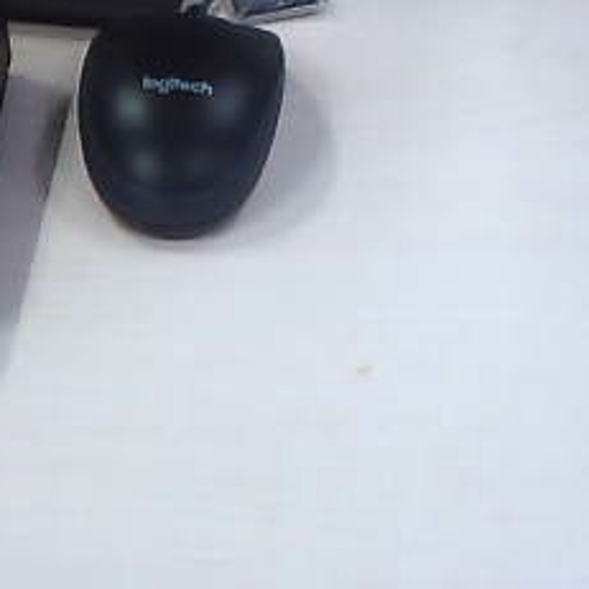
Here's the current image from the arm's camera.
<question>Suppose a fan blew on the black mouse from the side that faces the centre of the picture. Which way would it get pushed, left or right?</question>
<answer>left</answer>
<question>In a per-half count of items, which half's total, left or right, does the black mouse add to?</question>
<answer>left</answer>
